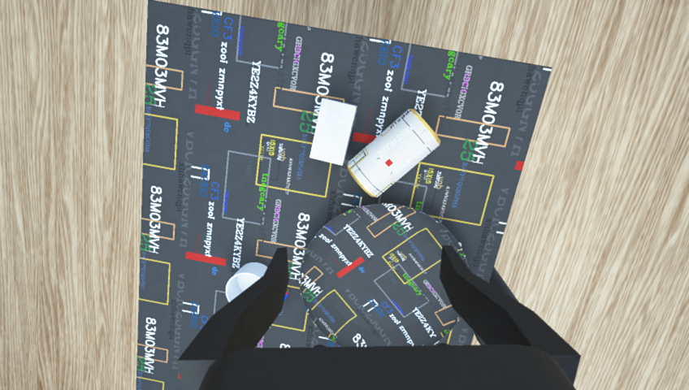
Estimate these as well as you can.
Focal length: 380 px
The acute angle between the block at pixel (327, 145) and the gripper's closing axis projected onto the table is 76 deg.
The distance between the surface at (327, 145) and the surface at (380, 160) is 8.0 centimeters.
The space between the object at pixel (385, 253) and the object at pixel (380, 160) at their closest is 1.3 centimeters.
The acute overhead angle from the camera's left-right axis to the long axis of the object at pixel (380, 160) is 42 deg.
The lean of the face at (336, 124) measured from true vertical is 90 deg.
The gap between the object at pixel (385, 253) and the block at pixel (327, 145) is 6.9 centimeters.
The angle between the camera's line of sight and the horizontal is 75 deg.
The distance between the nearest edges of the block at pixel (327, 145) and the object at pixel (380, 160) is 0.6 centimeters.
